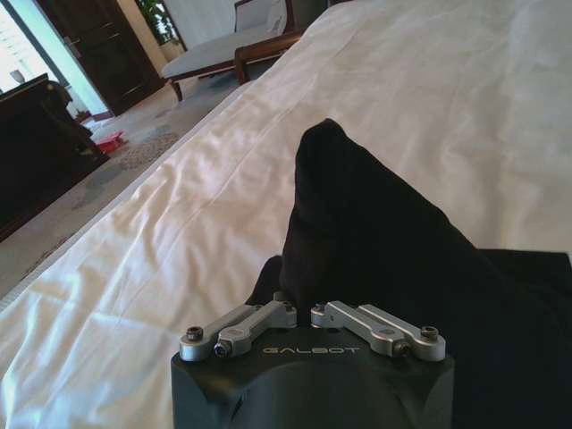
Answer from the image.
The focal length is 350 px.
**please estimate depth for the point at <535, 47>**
55.2 centimeters

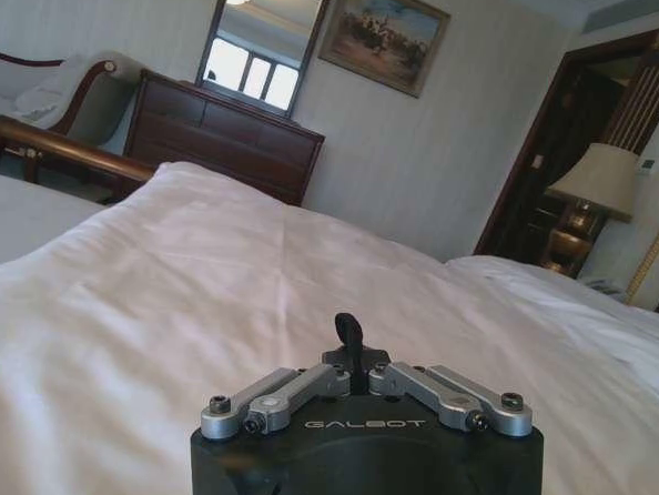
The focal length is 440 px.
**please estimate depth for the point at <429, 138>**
339.1 centimeters

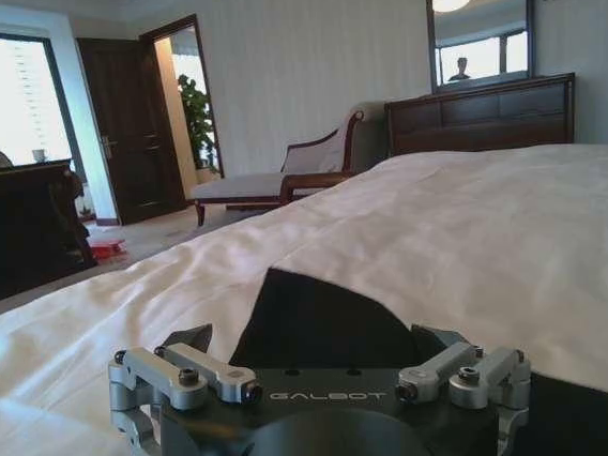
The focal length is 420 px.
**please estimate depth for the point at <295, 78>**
389.5 centimeters

